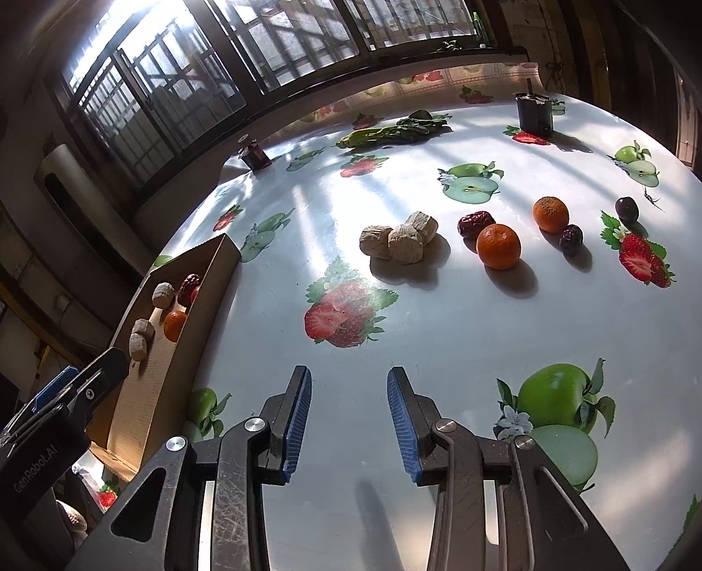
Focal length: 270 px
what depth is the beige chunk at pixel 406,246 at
It's 20 cm away.
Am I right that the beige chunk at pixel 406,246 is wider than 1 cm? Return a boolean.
True
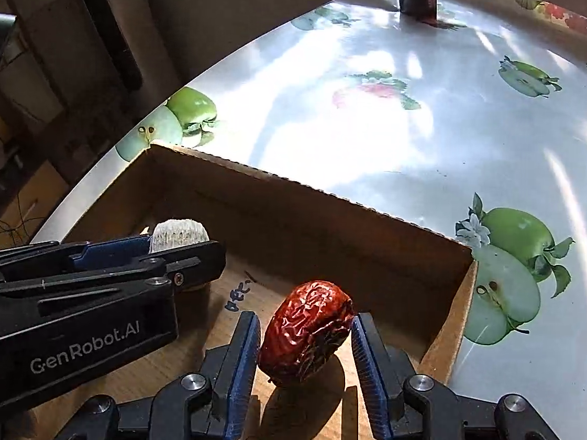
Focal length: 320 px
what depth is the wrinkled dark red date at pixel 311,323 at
It's 11 cm away.
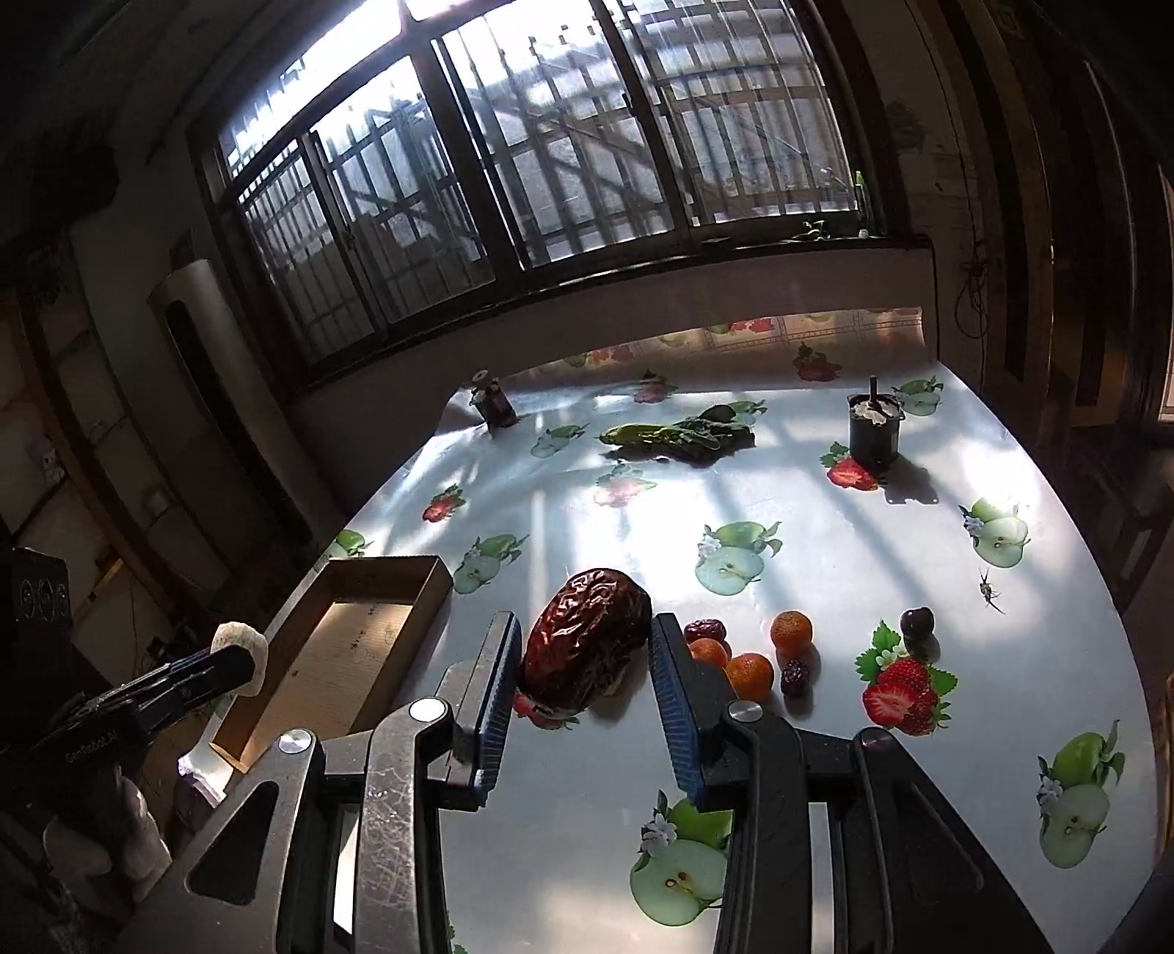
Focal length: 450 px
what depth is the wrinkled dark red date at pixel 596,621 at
It's 11 cm away.
